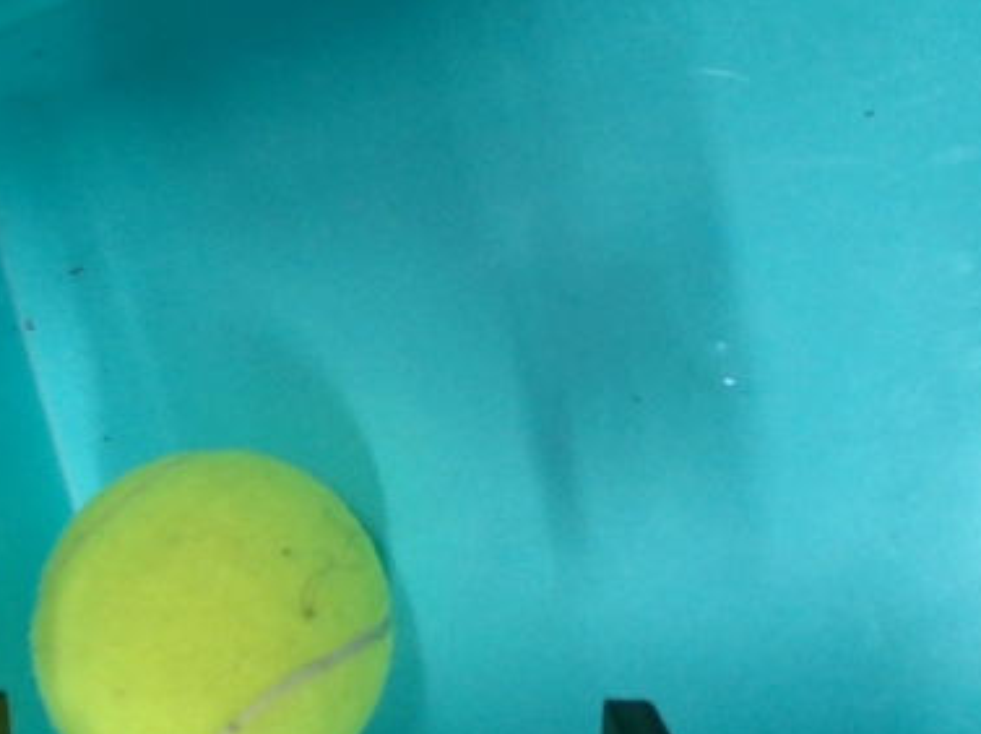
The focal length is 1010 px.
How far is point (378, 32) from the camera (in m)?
0.19
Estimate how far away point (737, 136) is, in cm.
17.6
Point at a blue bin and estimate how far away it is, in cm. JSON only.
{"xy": [649, 154], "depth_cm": 18.1}
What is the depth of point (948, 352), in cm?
17.0
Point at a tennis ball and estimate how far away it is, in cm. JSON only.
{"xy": [214, 599], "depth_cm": 16.6}
